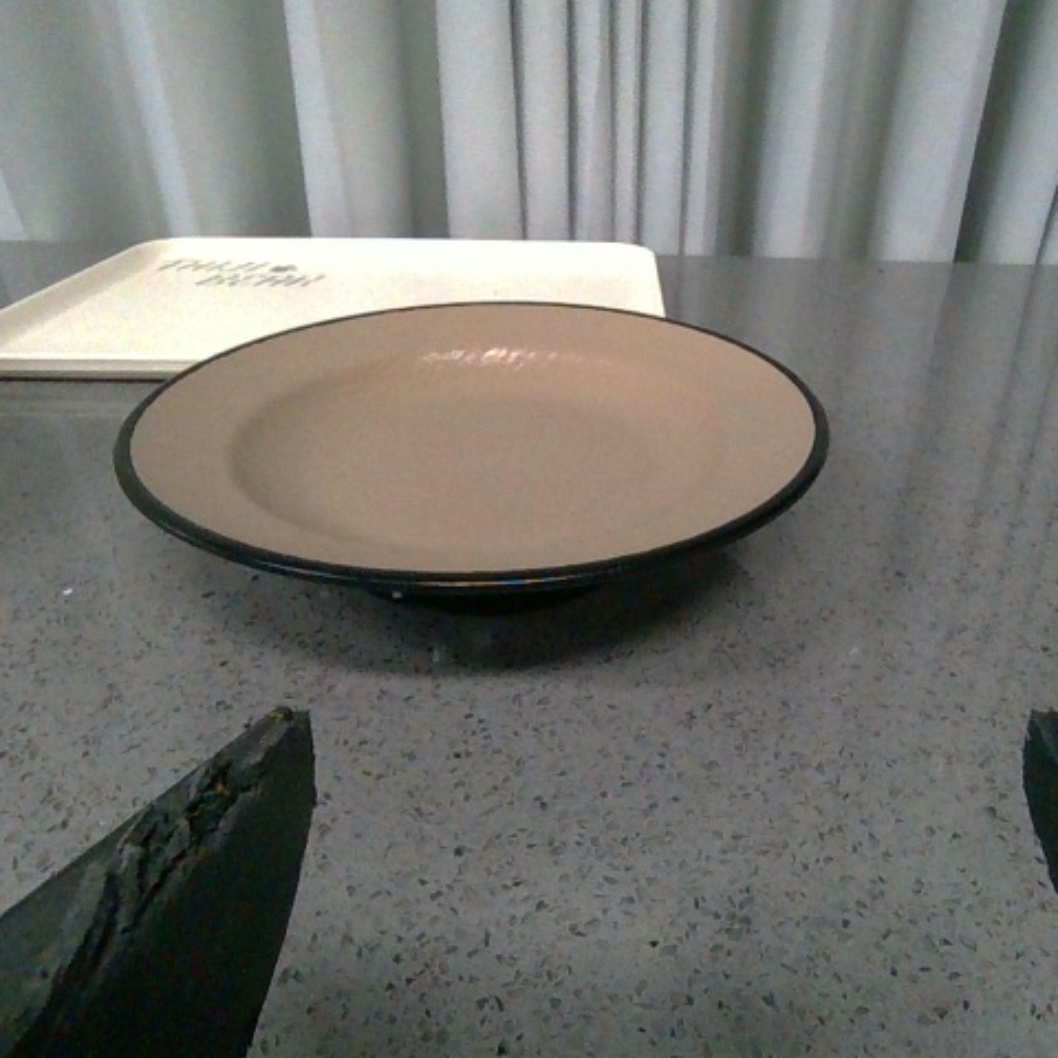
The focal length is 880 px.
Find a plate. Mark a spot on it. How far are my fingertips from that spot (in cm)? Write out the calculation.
Where the fingertips would meet: at (647, 736), depth ≈ 10.0 cm
Plate: at (470, 430), depth ≈ 33.1 cm
Ahead = object depth - fingertip depth = 33.1 - 10.0 = 23.1 cm
Right of the fingertips ≈ -4.9 cm
Down from the fingertips ≈ -6.3 cm
Total distance = √(ahead² + right² + down²) = √(23.1² + (-4.9)² + (-6.3)²) = 24.4 cm
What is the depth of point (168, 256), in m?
0.65
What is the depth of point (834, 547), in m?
0.30
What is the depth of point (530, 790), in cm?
20.3
